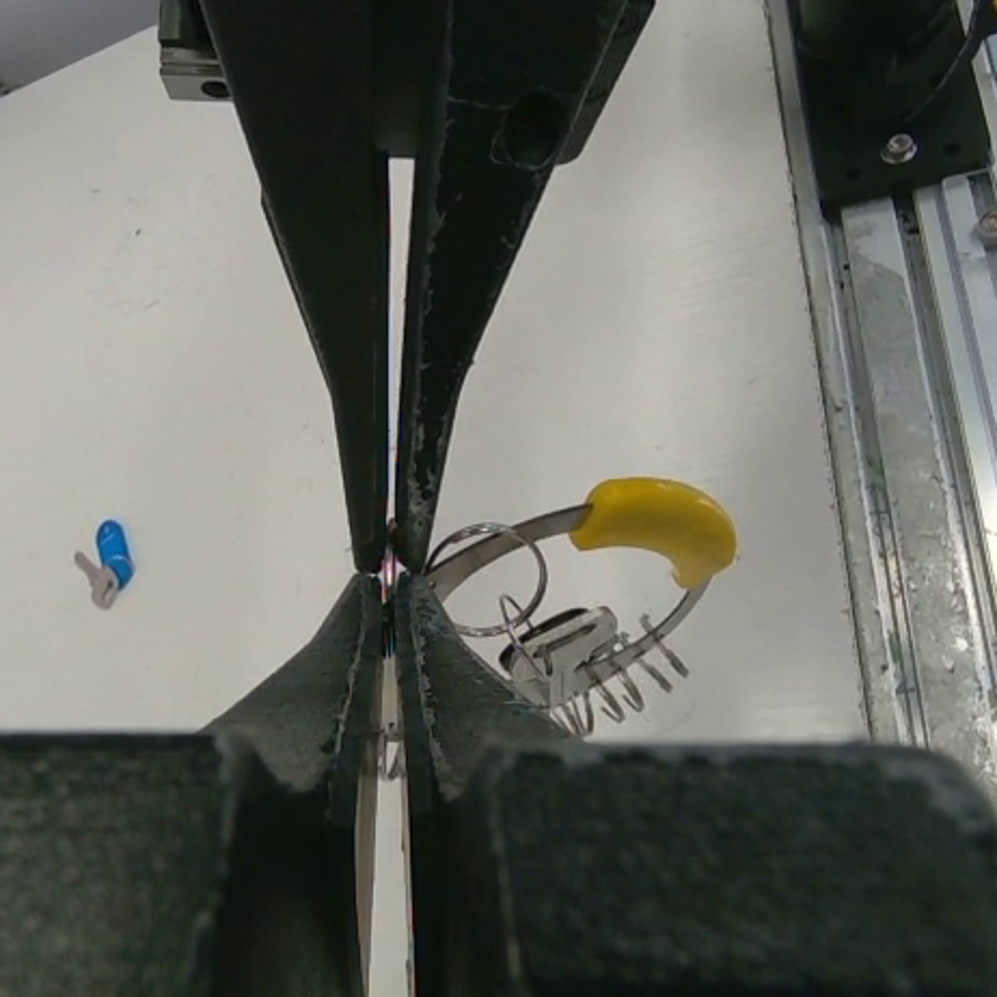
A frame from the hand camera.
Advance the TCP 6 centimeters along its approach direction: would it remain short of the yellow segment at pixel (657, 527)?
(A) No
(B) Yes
(A) No

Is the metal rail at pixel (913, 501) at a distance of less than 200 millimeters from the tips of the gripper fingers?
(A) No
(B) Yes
(A) No

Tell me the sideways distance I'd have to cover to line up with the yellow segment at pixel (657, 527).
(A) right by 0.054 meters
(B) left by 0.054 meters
(A) right by 0.054 meters

